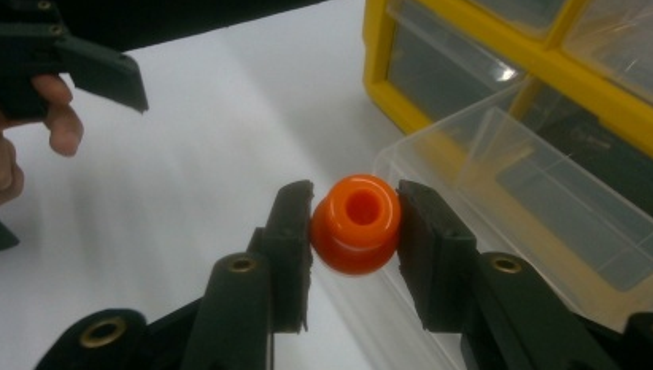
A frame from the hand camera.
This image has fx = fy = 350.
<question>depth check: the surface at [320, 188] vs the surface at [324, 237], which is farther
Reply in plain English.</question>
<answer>The surface at [320, 188] is further.</answer>
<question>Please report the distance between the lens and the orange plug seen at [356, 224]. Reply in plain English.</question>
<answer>Close to 8.3 cm.</answer>
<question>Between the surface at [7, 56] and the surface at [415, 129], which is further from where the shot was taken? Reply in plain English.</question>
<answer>That's the surface at [415, 129].</answer>
